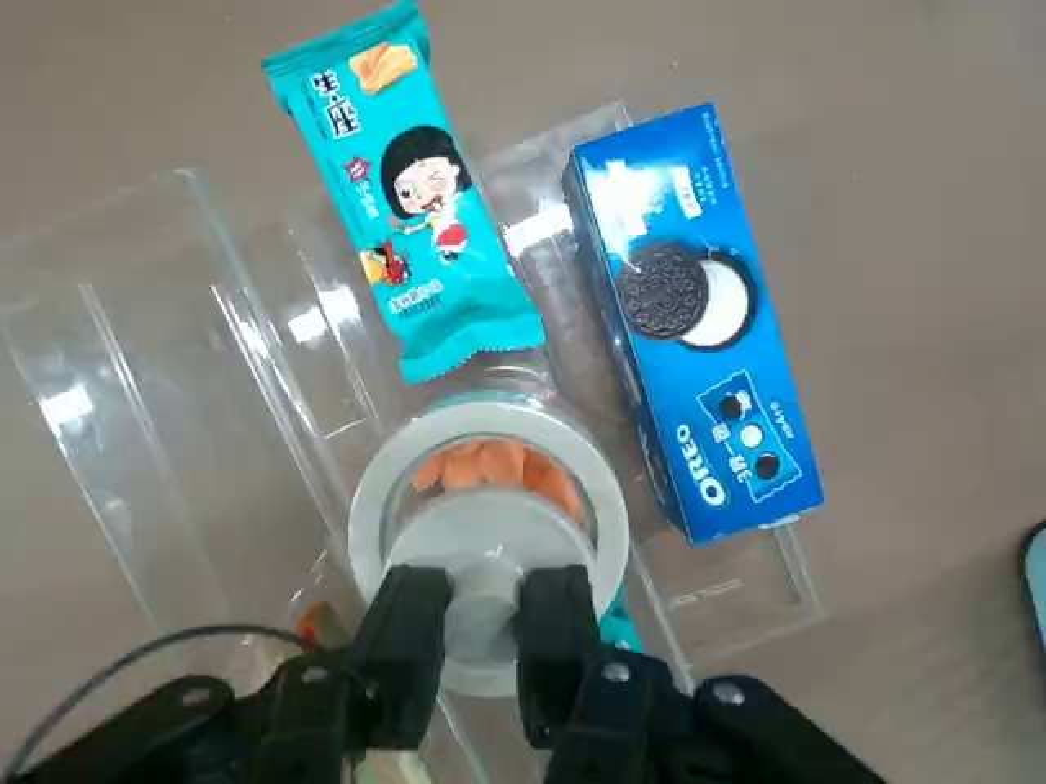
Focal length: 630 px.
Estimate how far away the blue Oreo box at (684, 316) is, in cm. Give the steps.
Actual size ~ 17.4 cm
Edge pixels: (629, 128), (748, 529)
Size in pixels = sqrt((748 - 629)**2 + (529 - 128)**2) = 418 px
Depth = focal length * actual size / size in pixels = 630 * 17.4 / 418 = 26.2 cm
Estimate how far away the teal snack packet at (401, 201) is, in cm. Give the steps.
Actual size ~ 4.5 cm
Edge pixels: (346, 225), (468, 174)
Size in pixels = sqrt((468 - 346)**2 + (225 - 174)**2) = 132 px
Depth = focal length * actual size / size in pixels = 630 * 4.5 / 132 = 21.5 cm
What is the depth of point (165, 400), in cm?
34.0
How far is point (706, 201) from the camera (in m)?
0.257
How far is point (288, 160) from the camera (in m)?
0.330
